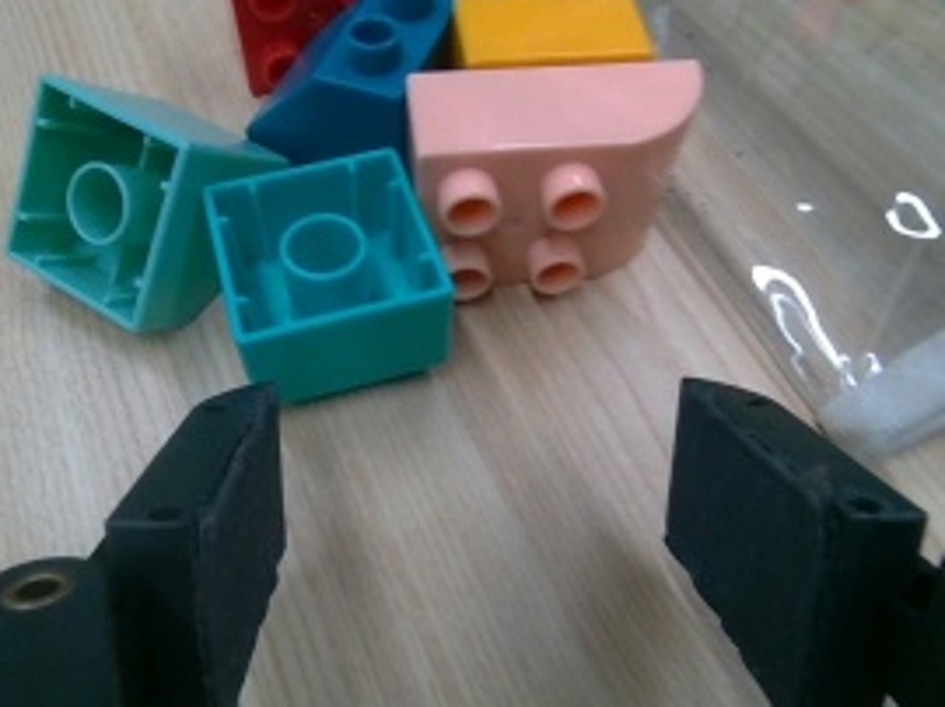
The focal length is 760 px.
- Suppose the teal block located at [337, 285] gets packed so it sits right over the pink rounded block located at [547, 141]. In the photo, does the teal block located at [337, 285] move left or right?
- right
- In a Ken Burns effect going from the pink rounded block located at [547, 141] to the teal block located at [337, 285], does the view drift left or right?
- left
- If you rotated this photo by 180 degrees, would the pink rounded block located at [547, 141] be the higher of the two, compared with the teal block located at [337, 285]?
- no
